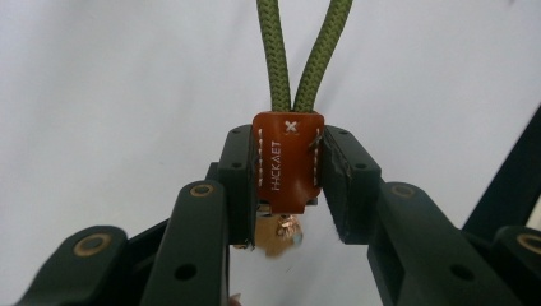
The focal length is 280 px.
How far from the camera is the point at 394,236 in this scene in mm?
65

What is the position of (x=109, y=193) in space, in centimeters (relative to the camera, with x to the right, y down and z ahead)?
(-9.7, 2.5, 16.6)

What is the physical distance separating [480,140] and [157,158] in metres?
0.209

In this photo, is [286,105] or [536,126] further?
[536,126]

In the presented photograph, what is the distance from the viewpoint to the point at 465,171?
0.182 meters

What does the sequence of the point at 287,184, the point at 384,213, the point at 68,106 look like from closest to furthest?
the point at 384,213
the point at 287,184
the point at 68,106

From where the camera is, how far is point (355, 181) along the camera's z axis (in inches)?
3.08

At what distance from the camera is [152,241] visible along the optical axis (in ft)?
0.235

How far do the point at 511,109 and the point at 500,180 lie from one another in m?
0.048

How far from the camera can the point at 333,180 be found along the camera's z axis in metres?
0.091

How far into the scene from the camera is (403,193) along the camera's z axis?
0.250 feet

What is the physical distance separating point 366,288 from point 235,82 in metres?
0.156

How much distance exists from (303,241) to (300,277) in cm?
2.3

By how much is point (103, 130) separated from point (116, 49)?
49mm

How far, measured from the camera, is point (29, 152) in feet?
0.532

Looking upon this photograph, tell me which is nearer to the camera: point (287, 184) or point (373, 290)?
point (287, 184)

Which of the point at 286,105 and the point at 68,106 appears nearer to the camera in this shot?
the point at 286,105

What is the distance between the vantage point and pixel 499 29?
0.181m

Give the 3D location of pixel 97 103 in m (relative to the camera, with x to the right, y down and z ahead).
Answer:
(-0.102, -0.029, 0.164)

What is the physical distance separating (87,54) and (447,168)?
23.6 centimetres

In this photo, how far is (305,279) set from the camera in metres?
0.175

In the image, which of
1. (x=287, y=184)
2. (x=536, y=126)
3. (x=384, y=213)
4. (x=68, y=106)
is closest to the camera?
(x=384, y=213)

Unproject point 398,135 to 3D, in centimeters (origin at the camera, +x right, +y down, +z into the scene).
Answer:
(8.4, -1.1, 17.8)
